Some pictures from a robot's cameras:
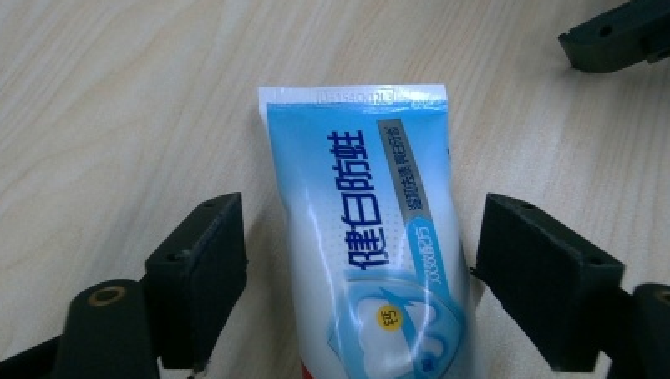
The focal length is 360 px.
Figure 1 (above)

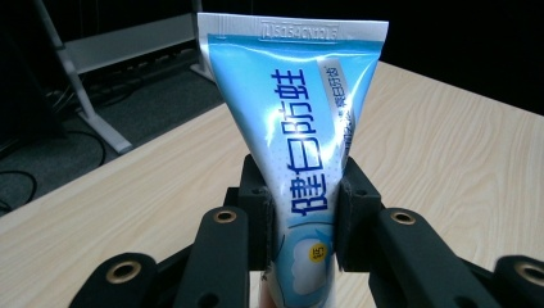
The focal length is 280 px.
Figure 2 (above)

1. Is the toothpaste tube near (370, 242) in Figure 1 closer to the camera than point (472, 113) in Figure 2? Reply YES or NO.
YES
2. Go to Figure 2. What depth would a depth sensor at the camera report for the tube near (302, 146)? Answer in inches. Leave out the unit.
3.3
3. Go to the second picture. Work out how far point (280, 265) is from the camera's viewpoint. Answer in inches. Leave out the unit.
3.2
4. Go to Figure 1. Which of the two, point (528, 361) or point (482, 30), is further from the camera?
point (482, 30)
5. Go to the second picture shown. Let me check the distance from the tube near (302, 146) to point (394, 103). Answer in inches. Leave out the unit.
17.4
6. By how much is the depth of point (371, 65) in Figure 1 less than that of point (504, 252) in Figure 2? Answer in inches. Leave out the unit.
5.7
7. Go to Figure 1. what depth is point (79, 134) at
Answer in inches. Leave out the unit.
4.6
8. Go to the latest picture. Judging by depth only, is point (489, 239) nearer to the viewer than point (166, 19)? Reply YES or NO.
YES
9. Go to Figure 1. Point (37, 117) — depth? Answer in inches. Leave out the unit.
4.7
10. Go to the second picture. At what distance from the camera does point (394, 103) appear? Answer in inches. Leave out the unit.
18.5
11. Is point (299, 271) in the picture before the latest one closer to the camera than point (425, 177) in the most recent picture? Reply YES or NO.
YES
